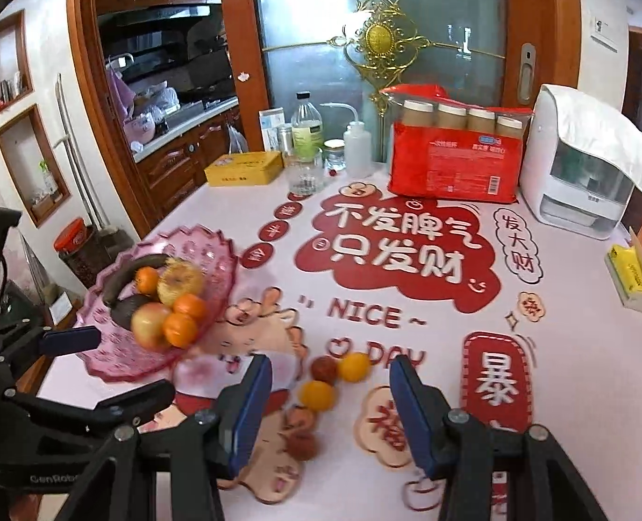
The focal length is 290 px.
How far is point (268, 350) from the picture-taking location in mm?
332

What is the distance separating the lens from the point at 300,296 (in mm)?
391

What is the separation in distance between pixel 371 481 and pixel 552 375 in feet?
0.852

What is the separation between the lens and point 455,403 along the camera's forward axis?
0.255 m

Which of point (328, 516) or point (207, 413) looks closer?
point (207, 413)

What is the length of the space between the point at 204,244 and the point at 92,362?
0.803 ft

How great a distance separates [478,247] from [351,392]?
1.067 ft

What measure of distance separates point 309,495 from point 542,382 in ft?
0.983

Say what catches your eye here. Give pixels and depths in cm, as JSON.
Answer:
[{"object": "small dark red fruit", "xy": [324, 369], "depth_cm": 28.3}]

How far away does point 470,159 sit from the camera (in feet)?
1.572

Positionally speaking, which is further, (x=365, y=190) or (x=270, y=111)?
(x=270, y=111)

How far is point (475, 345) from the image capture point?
30.5cm

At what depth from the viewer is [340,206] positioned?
554 millimetres

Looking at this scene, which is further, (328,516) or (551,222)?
(551,222)

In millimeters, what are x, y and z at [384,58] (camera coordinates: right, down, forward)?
(143, -485, 541)

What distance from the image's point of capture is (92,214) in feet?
3.759

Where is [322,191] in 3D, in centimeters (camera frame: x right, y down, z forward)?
(0.2, -15.0, 60.8)

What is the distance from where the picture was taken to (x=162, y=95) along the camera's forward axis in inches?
52.37
